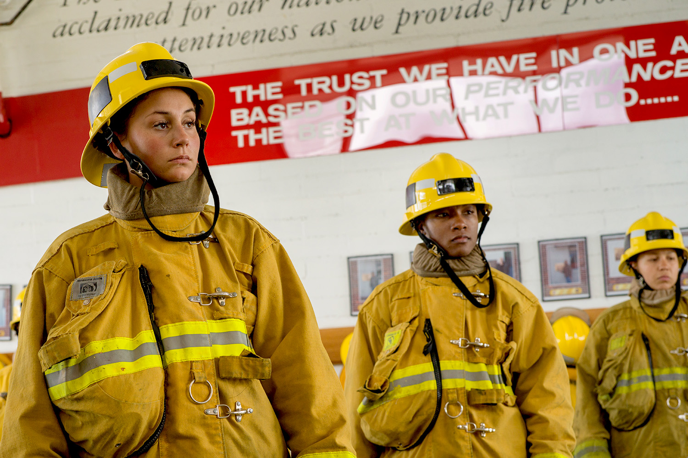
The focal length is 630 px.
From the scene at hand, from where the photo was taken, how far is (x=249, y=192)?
5.32 m

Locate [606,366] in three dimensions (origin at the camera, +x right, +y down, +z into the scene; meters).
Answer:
(1.71, 0.90, 4.10)

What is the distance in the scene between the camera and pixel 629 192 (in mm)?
4934

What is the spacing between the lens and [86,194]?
219 inches

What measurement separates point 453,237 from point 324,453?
5.13 feet

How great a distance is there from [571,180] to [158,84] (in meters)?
3.98

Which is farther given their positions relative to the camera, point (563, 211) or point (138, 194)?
point (563, 211)

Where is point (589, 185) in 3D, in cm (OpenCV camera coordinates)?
(194, -34, 497)

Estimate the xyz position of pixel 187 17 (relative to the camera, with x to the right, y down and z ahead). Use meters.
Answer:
(-1.38, -1.87, 5.56)

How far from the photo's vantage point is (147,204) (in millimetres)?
1723

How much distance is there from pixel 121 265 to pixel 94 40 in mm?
4693

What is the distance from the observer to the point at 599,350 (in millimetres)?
4250

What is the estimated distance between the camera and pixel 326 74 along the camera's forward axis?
5234mm

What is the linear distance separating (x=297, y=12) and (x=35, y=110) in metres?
2.47

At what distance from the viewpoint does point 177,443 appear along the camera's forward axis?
1520 millimetres

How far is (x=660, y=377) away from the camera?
3939mm

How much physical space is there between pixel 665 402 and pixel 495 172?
2.07 meters

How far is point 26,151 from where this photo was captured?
5535 millimetres

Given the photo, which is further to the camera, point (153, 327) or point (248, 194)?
point (248, 194)

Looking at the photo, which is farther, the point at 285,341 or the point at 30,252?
the point at 30,252

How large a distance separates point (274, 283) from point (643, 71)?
410cm
